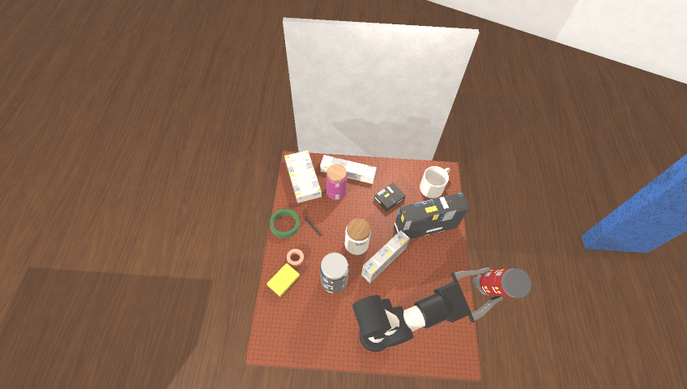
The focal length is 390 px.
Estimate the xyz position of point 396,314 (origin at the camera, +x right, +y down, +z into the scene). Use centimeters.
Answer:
(13.0, 29.3, 96.6)

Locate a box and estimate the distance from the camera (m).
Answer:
(385, 256), 1.185 m

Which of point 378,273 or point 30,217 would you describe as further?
point 30,217

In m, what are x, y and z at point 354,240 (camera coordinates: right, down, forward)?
(0.033, 0.138, 1.186)

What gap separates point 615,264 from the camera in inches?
80.94

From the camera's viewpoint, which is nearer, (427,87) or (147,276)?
(427,87)

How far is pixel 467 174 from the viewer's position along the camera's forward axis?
2325 mm

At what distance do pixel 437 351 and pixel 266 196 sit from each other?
4.477 feet

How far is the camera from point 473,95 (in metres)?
2.659

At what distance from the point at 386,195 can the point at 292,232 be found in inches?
13.61

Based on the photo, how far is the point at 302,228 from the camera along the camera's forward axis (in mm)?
1319

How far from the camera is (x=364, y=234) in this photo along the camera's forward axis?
1.182m

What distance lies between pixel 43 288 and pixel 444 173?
1.969 metres

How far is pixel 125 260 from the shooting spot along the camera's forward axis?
78.85 inches

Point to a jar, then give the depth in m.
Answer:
(357,236), 1.179 m

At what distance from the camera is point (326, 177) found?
1295 millimetres

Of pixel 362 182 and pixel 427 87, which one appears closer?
pixel 362 182

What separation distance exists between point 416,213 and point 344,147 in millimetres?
843

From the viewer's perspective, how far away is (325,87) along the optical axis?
1.621 m
